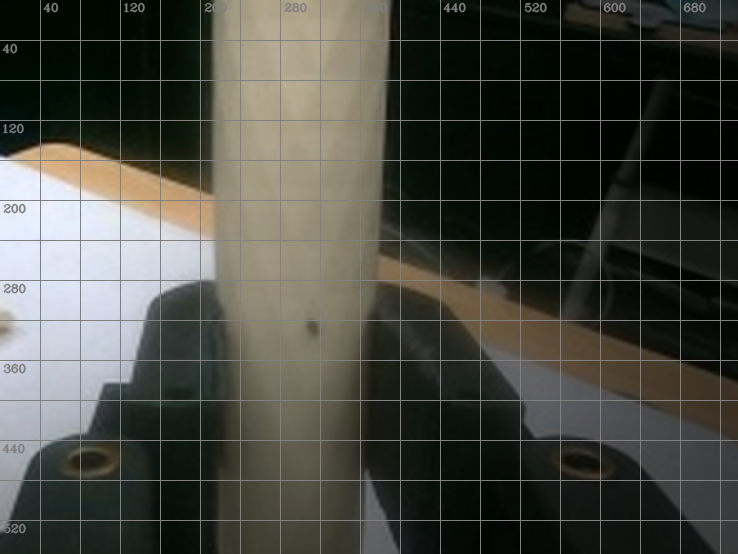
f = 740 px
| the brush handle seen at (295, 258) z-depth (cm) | 9 |
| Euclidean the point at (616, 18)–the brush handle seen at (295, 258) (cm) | 119 |
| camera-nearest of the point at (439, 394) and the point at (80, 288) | point at (439, 394) |
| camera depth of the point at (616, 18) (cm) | 117 |
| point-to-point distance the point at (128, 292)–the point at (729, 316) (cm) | 163 |
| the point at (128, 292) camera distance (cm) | 45 |
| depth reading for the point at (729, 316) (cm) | 179 |
